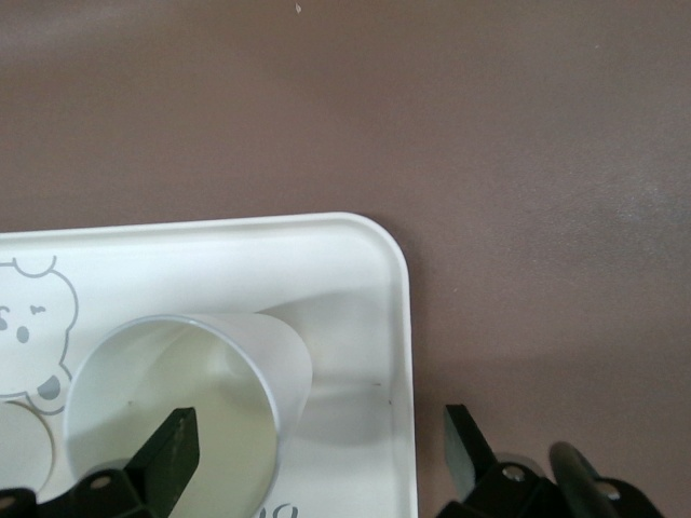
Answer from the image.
The depth at the surface at column 156, row 181 is 0.228 m.
The distance between the camera and the surface at column 310, row 158 comes out to 0.214 m.
The surface at column 333, row 362 is at a depth of 0.208 m.
The surface at column 420, row 225 sits 0.206 m from the camera.
Checking the surface at column 310, row 144 against the surface at column 472, row 495, the farther from the camera turns out to be the surface at column 310, row 144.
The distance between the camera and the surface at column 137, row 283 comes out to 0.227 m.
distance from the surface at column 310, row 144 to the surface at column 156, row 181 is roughly 0.088 m
